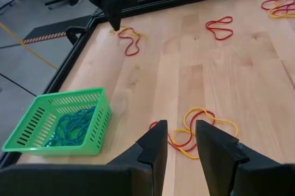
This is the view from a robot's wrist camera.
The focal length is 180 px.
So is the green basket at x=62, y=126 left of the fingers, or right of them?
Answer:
left
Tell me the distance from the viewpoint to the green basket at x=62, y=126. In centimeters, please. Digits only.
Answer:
34.6
